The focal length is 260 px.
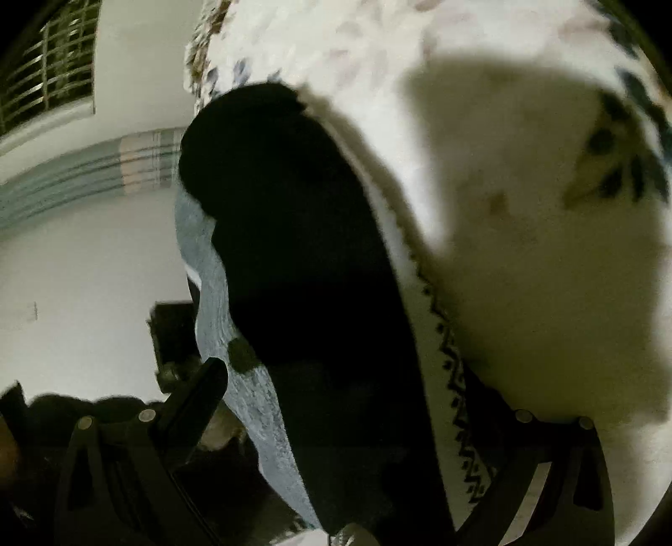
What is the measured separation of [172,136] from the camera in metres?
0.87

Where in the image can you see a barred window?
[42, 72]

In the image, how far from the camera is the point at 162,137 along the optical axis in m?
0.85

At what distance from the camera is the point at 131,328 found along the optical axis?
2.508 feet

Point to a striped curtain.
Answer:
(105, 168)
